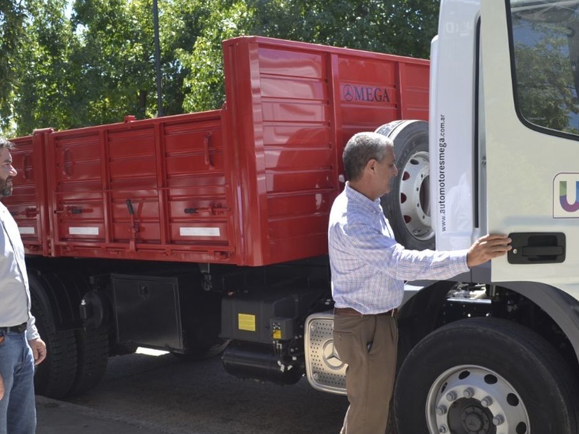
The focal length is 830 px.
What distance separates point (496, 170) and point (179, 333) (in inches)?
126

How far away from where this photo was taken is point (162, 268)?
660 centimetres

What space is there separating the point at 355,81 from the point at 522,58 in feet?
6.34

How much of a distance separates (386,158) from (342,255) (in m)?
0.49

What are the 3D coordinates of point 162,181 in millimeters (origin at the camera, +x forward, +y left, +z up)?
(5784, 886, 250)

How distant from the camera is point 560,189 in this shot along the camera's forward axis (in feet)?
12.8

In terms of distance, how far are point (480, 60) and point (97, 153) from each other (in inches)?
126

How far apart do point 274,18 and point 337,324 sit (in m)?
12.6

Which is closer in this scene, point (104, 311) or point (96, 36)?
point (104, 311)

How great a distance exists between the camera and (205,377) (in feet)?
26.5

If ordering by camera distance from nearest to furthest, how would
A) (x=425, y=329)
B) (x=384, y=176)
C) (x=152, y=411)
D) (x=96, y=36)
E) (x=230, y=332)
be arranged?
1. (x=384, y=176)
2. (x=425, y=329)
3. (x=230, y=332)
4. (x=152, y=411)
5. (x=96, y=36)

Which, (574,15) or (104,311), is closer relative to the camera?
(574,15)

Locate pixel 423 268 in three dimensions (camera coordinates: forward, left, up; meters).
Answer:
(3.61, -0.58, -0.23)

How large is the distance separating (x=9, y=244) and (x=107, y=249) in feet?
8.32

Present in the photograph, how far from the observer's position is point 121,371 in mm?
8544

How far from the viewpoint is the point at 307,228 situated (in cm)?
543

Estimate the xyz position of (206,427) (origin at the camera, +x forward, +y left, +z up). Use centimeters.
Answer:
(640, 64, -164)

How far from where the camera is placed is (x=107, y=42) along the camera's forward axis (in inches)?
1081

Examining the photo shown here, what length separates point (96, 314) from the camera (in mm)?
6881

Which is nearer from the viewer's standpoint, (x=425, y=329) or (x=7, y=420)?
(x=7, y=420)

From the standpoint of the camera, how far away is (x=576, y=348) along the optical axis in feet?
13.4

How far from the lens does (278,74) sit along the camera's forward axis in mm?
5208

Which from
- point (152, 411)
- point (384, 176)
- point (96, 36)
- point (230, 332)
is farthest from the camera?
point (96, 36)
